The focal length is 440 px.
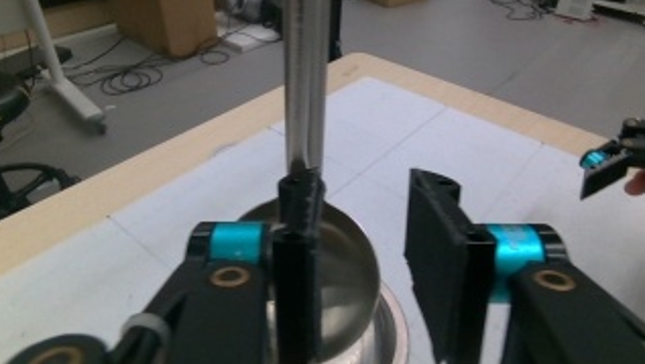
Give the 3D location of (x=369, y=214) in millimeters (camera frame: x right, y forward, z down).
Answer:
(43, 409, 30)

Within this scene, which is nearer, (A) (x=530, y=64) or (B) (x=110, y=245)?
(B) (x=110, y=245)

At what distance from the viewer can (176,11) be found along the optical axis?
2074 millimetres

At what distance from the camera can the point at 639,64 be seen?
7.797ft

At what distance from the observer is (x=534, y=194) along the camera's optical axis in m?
0.440

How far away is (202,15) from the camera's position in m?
2.184

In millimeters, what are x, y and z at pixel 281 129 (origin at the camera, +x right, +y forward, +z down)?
(-48, 521, -62)

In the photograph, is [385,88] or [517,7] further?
[517,7]

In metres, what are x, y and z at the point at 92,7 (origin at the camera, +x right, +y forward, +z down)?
(-1.232, 2.361, -0.938)

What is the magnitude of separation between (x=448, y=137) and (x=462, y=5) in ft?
9.601

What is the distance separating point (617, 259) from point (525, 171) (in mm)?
127

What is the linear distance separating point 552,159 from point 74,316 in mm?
482

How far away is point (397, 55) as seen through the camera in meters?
2.310

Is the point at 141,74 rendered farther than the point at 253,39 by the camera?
No

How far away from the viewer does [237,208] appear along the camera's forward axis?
40.9 centimetres

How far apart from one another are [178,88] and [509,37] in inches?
75.27

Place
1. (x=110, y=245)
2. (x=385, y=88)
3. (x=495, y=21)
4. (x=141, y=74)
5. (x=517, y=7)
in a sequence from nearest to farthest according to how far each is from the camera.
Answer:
(x=110, y=245)
(x=385, y=88)
(x=141, y=74)
(x=495, y=21)
(x=517, y=7)

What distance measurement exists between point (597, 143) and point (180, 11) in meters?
1.999

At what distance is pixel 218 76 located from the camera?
2.063m

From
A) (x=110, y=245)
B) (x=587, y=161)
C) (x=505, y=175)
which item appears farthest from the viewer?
(x=505, y=175)

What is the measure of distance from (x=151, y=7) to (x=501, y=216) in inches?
82.29

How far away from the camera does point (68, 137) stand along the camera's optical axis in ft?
5.338

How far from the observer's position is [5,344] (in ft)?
0.957
